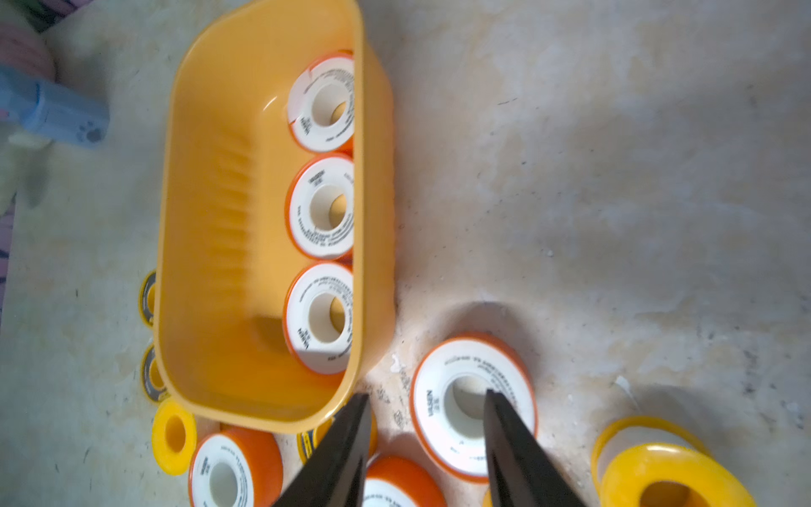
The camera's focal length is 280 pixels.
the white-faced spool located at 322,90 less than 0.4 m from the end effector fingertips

Yes

